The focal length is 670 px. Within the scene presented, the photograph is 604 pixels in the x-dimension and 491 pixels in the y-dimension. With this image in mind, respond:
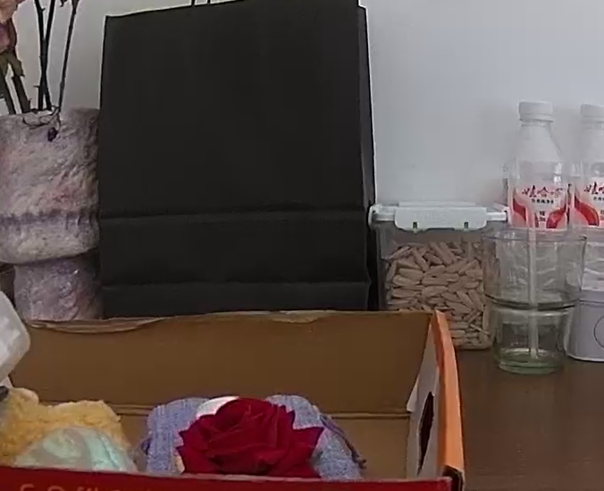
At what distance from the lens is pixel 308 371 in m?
0.415

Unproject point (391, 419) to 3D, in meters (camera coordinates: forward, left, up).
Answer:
(0.406, -0.056, -0.109)

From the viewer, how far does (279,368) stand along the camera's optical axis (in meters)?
0.418

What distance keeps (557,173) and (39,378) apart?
1.568 ft

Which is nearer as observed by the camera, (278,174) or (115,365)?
(115,365)

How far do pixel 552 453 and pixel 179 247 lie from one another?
376 mm

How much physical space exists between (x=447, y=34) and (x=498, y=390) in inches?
14.49

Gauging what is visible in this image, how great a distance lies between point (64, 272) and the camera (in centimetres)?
64.0

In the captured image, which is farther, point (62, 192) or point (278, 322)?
point (62, 192)

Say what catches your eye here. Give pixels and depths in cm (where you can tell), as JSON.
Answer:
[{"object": "yellow cloth", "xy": [52, 419]}, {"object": "purple pouch", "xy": [172, 428]}, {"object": "black paper bag", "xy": [235, 156], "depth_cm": 58.2}, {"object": "glass", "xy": [534, 308]}, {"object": "red rose", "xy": [248, 438], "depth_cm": 23.6}]

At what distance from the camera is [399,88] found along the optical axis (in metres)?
0.654

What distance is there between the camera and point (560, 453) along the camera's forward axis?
34.5 centimetres

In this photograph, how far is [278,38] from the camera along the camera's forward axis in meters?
0.567

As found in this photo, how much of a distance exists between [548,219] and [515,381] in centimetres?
17.8

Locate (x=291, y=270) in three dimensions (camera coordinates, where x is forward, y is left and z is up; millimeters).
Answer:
(578, 9, -22)

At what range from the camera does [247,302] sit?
58.9 centimetres

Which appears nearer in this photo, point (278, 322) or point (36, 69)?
point (278, 322)

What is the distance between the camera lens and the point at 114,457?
0.236 metres
